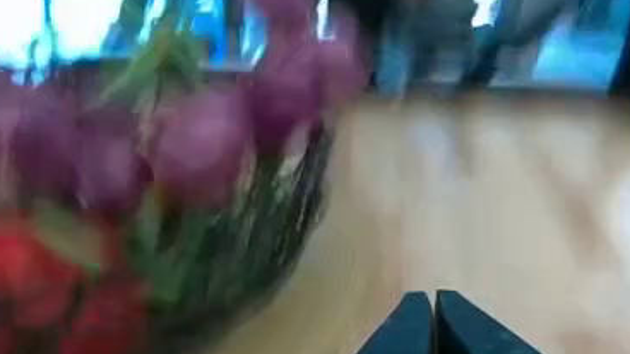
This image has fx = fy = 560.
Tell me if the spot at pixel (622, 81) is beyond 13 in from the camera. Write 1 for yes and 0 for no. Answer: 1
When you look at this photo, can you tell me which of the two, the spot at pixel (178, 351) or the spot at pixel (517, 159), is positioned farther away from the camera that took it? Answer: The spot at pixel (517, 159)
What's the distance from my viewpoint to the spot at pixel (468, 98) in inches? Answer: 28.0 in
